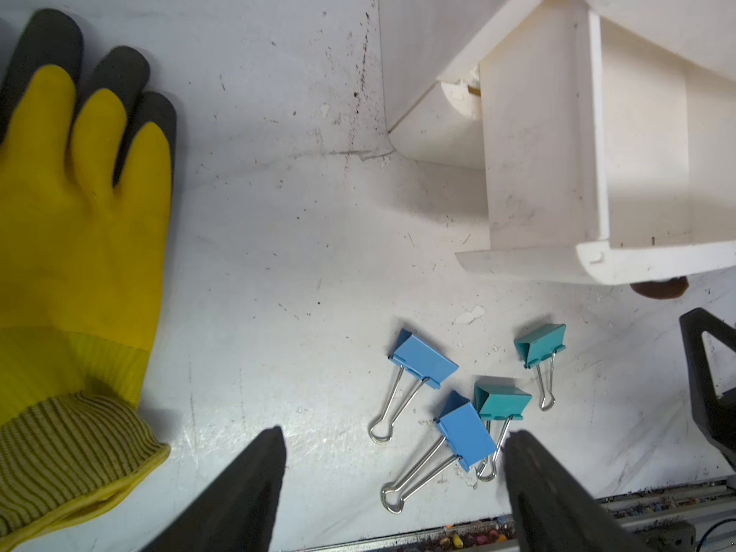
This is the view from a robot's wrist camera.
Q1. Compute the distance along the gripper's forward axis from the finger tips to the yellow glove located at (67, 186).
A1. 90 millimeters

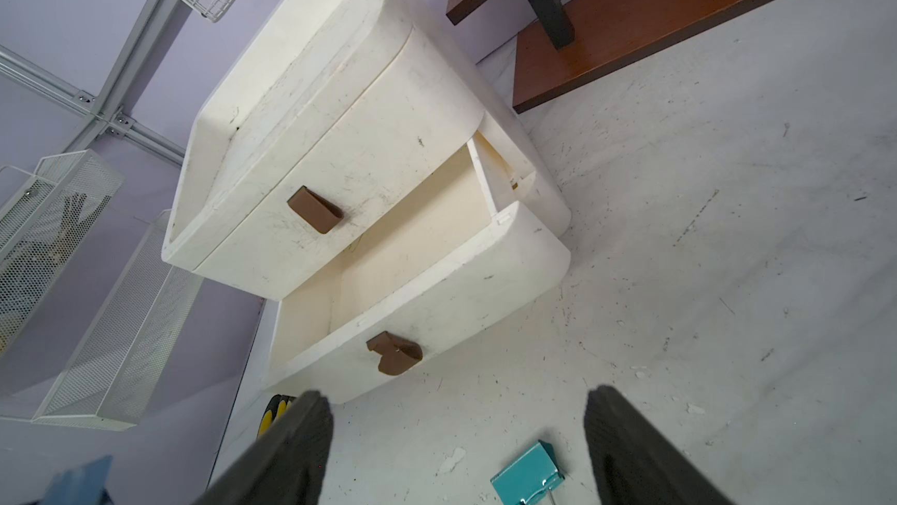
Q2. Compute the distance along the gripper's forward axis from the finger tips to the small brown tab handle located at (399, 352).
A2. 118 millimeters

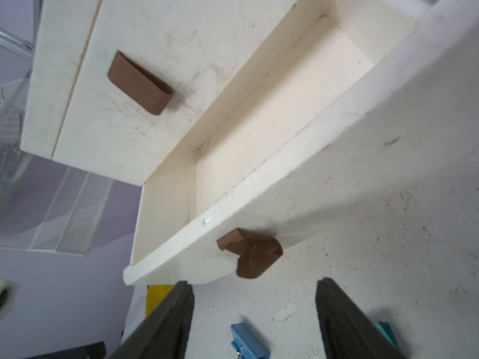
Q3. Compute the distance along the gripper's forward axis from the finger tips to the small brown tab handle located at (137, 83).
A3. 80 millimeters

